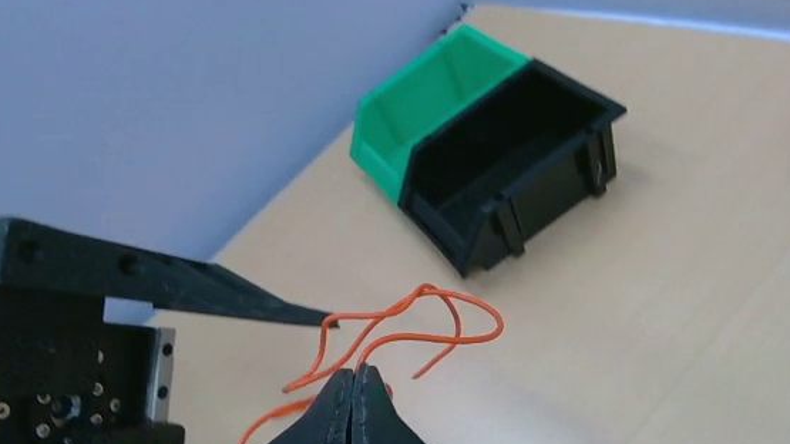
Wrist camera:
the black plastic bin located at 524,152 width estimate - 4.9 in
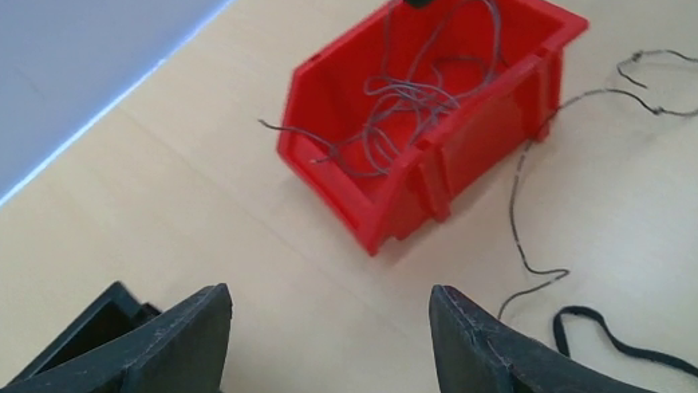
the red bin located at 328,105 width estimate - 5.1 in
